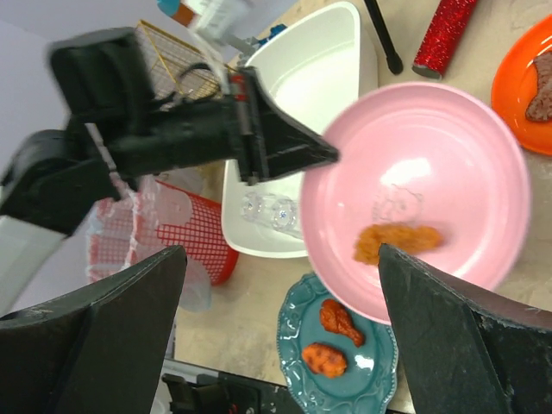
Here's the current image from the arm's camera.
Q1. Someone directly behind the camera, looking where it looks, wants to face the orange plate near x=514, y=85. Should they turn left or right?
A1. Right.

Q2. A stop to keep the chicken near x=336, y=321 from being dragged toward the gripper should go on which side of the chicken near x=336, y=321, left or right, in the camera's view?
A2. Left.

